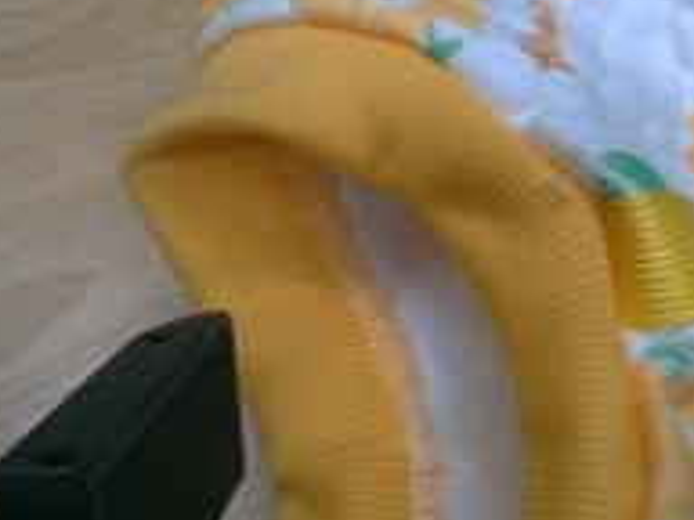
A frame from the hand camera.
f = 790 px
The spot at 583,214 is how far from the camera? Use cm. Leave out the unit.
11.0
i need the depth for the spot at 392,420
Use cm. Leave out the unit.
12.8
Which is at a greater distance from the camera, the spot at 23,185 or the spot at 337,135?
spot at 23,185
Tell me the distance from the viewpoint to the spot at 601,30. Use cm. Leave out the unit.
15.0
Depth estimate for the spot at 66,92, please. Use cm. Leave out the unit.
17.4
